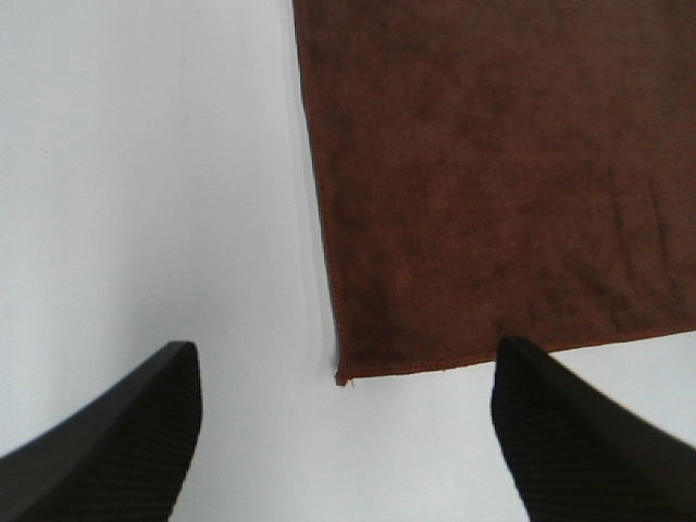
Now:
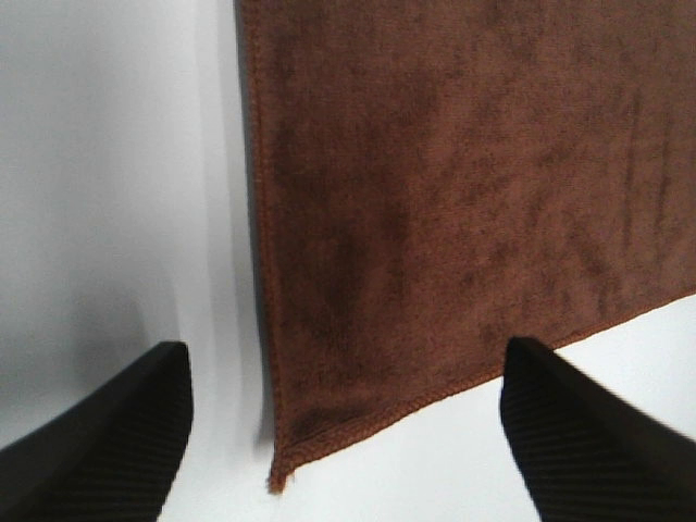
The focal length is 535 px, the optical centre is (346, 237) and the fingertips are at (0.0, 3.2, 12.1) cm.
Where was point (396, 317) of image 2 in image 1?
[419, 302]
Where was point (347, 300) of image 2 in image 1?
[383, 287]
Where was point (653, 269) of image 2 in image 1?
[670, 296]
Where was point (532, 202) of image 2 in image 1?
[521, 237]
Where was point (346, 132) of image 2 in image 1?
[373, 195]
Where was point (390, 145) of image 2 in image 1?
[403, 201]
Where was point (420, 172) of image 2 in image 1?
[425, 216]
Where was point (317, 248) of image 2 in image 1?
[361, 256]
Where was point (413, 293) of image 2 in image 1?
[430, 288]
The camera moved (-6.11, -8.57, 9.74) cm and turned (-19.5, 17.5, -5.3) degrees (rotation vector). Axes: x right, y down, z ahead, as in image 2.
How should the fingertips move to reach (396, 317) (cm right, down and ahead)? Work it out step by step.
Match in image 1: (419, 302)
Lens distortion: small
Corrected for the turn = (419, 302) rotated by (19.5, -17.5, 5.3) degrees = (255, 115)
Parallax in y = 115 − 317 = -202 px
Pixels from centre = 115 − 237 = -122 px
Depth = (focal length × move down − pixels from centre × move ahead) ÷ parallax = (535 × (-8.57) − (-122) × 9.74) ÷ (-202) = (-4584.95 − (-1188.28)) ÷ (-202) = -3396.67 ÷ (-202) = 16.8 cm
Right of the camera = (x − centre x) × depth ÷ focal length = (396 − 346) × 16.8 ÷ 535 = 1.6 cm
Down from the camera = (y − centre y) × depth ÷ focal length = (317 − 237) × 16.8 ÷ 535 = 2.5 cm
Offset = (right, down, depth) − fingertips = (1.6, 2.5, 16.8) − (0.0, 3.2, 12.1) = (1.6, -0.7, 4.7) cm
Between the fingers? no
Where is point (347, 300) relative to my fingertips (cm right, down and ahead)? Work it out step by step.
Match in image 1: (383, 287)
Lens distortion: small
Corrected for the turn = (383, 287) rotated by (19.5, -17.5, 5.3) degrees = (218, 95)
Parallax in y = 95 − 300 = -205 px
Pixels from centre = 95 − 237 = -142 px
Depth = (focal length × move down − pixels from centre × move ahead) ÷ parallax = (535 × (-8.57) − (-142) × 9.74) ÷ (-205) = (-4584.95 − (-1383.08)) ÷ (-205) = -3201.87 ÷ (-205) = 15.6 cm
Right of the camera = (x − centre x) × depth ÷ focal length = (347 − 346) × 15.6 ÷ 535 = 0.0 cm
Down from the camera = (y − centre y) × depth ÷ focal length = (300 − 237) × 15.6 ÷ 535 = 1.8 cm
Offset = (right, down, depth) − fingertips = (0.0, 1.8, 15.6) − (0.0, 3.2, 12.1) = (0.0, -1.4, 3.5) cm
Between the fingers? no
